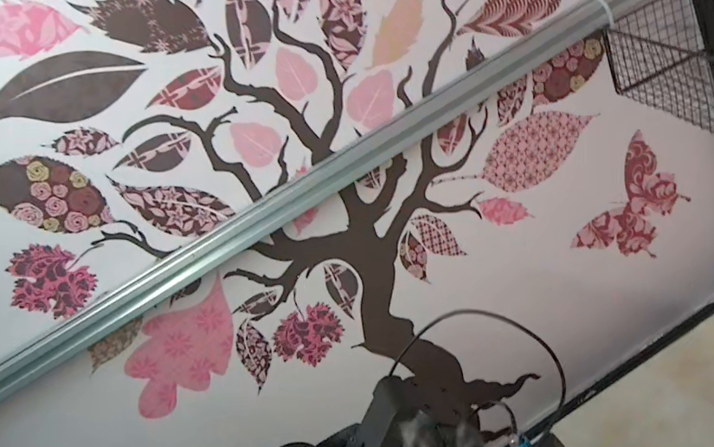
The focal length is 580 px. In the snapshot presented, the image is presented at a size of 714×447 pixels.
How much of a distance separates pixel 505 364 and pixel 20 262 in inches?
23.68

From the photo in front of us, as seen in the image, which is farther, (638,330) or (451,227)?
(638,330)

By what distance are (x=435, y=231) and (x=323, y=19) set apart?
0.28m

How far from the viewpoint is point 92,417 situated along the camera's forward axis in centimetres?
77.7

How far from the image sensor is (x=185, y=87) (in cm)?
63.2

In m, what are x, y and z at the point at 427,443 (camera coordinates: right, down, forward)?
(0.013, 0.033, 0.099)

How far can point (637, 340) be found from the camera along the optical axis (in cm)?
85.8

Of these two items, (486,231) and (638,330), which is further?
(638,330)

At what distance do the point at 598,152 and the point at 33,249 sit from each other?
2.177 feet

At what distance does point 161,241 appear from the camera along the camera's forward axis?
2.274 ft

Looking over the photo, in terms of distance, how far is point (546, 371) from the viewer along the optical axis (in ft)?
2.81

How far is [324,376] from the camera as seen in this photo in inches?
31.73

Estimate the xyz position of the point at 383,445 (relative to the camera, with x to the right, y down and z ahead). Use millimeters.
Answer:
(24, 148, 449)

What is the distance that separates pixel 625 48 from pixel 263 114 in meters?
0.44

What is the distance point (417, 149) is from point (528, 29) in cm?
19.0

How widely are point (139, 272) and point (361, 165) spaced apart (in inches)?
10.49

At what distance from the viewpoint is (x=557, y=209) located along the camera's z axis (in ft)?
2.49

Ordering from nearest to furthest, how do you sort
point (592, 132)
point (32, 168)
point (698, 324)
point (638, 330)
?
point (32, 168)
point (592, 132)
point (698, 324)
point (638, 330)

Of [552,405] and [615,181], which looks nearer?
[615,181]

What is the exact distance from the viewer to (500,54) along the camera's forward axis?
0.65 meters

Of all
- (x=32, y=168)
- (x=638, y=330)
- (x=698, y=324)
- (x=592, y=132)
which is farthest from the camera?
(x=638, y=330)

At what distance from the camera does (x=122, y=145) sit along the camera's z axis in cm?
64.7

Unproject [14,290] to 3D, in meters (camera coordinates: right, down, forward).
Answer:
(-0.348, 0.059, 0.691)
